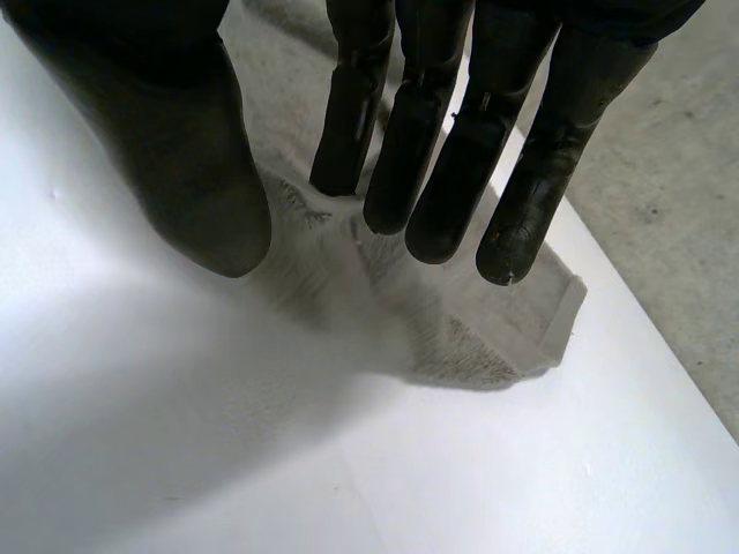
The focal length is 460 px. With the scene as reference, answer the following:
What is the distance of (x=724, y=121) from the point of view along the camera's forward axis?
0.52 meters

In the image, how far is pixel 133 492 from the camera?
14.3cm

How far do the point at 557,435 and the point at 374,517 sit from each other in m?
0.17

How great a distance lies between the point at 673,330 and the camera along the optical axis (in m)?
0.57

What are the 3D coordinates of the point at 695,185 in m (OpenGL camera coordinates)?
(0.398, 0.106, -0.542)

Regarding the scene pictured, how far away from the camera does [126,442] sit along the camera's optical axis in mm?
149

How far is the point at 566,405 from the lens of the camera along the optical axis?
32.5cm

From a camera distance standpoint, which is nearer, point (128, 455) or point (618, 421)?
point (128, 455)

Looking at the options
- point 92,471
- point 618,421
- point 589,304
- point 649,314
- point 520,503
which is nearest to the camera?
point 92,471

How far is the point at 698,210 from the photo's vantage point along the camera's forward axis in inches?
21.38

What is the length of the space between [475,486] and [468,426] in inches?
1.19

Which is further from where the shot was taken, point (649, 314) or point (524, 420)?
point (649, 314)

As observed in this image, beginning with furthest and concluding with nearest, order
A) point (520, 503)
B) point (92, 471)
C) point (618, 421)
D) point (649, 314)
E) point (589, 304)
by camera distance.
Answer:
point (649, 314) → point (589, 304) → point (618, 421) → point (520, 503) → point (92, 471)

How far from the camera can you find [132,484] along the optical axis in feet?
0.47

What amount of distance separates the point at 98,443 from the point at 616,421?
0.37 meters

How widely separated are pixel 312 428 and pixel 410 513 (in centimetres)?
5.8

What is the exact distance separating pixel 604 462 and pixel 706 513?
0.16 metres

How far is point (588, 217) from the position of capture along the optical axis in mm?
628

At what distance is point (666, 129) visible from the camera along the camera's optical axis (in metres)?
0.56

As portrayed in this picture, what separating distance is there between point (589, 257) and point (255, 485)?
0.52 metres

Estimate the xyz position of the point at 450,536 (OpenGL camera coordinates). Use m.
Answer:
(0.038, -0.118, -0.203)

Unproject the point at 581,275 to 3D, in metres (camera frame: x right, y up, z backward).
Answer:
(0.243, -0.002, -0.510)

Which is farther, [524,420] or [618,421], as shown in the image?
[618,421]
